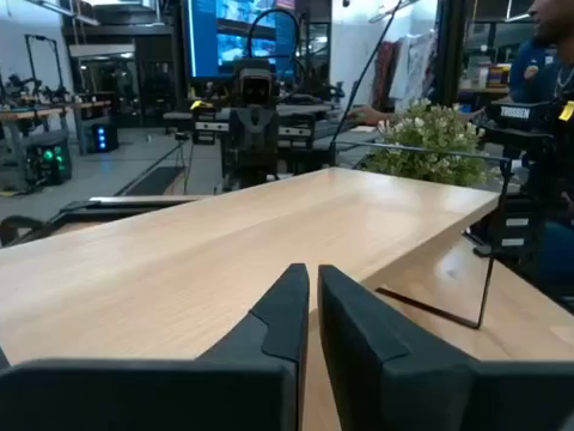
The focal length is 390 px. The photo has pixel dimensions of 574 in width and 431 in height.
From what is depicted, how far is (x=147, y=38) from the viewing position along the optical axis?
5373 millimetres

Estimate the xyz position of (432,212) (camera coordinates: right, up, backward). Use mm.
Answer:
(117, 2, -315)

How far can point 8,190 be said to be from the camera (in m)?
4.287

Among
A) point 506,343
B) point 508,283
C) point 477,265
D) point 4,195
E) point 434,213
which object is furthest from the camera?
point 4,195

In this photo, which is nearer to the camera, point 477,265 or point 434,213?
point 434,213

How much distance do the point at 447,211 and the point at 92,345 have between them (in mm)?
273

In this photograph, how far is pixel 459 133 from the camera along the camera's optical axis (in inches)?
21.98

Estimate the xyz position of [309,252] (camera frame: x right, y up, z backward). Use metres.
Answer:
(0.013, -0.022, -0.239)

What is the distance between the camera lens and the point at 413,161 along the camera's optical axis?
56.8 cm

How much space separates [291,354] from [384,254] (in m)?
0.184

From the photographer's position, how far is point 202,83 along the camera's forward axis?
55.41 inches

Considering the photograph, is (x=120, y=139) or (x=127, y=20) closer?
(x=127, y=20)

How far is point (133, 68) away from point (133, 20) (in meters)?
0.621

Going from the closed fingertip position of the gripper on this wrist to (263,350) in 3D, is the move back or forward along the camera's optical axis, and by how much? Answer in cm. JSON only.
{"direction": "back", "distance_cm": 4.8}

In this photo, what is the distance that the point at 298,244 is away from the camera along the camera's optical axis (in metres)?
0.250

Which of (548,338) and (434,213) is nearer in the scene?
(434,213)

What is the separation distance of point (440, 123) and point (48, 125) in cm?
574.7

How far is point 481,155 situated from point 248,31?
125.1cm

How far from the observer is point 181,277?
207 millimetres

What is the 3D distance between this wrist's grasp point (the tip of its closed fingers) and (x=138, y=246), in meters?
0.174

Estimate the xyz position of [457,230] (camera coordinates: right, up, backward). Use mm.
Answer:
(132, -12, -304)

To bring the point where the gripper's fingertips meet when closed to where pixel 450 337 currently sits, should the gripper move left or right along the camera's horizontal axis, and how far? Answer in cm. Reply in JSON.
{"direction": "right", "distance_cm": 16.3}

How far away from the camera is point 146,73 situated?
5.493m

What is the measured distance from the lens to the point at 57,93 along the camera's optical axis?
16.898ft

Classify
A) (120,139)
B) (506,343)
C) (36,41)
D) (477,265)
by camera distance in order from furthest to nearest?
(120,139), (36,41), (477,265), (506,343)

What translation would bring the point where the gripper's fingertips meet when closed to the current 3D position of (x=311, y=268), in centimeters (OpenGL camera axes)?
(0.7, -1.0, -10.7)

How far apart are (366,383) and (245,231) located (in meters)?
0.214
